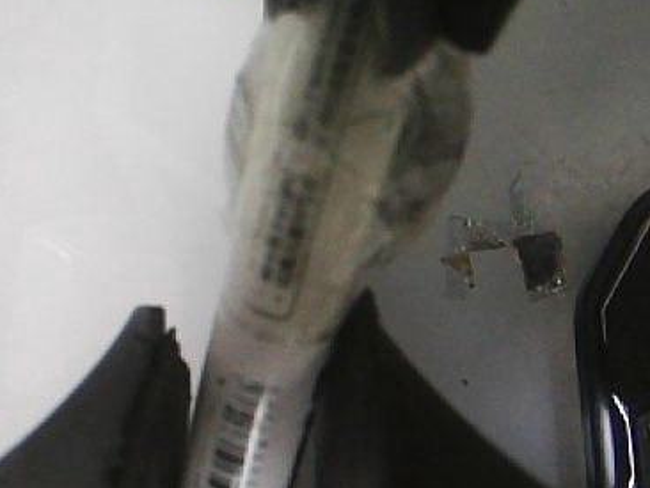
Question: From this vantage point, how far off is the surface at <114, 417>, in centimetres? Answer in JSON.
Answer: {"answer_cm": 8.4}

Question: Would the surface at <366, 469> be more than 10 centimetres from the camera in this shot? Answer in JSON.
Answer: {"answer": false}

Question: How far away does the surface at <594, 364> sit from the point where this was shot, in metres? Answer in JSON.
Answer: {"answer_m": 0.915}

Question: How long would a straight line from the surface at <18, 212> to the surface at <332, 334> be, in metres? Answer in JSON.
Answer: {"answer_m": 0.232}

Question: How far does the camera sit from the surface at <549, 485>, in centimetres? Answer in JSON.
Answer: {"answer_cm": 95.1}

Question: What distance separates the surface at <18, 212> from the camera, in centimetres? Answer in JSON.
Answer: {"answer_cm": 30.6}

